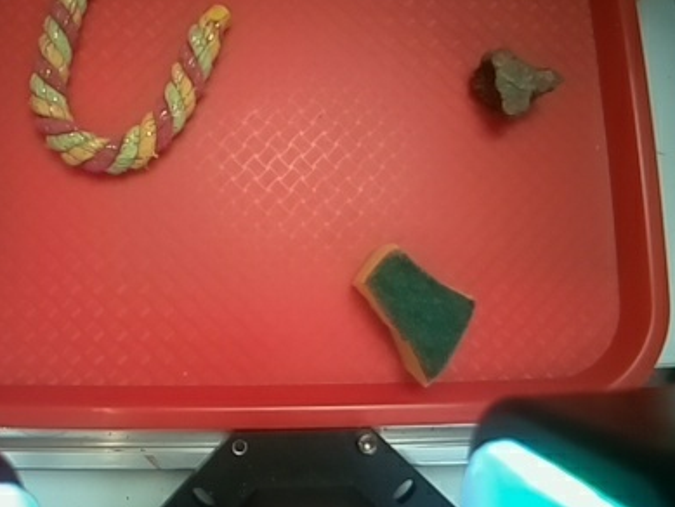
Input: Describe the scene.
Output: A red textured tray holds a curved piece of twisted rope, a small brownish lump that looks like a rock, and a green and orange sponge. Dark parts of a gripper show along the bottom edge of the picture, with a bright blue-green glow at the lower right.
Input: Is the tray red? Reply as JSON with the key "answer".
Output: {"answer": "yes"}
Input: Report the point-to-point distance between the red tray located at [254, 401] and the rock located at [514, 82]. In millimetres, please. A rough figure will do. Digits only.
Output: 203
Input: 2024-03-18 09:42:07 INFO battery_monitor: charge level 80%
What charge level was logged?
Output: The logged charge level was 80%.
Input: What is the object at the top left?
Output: A multicoloured twisted rope
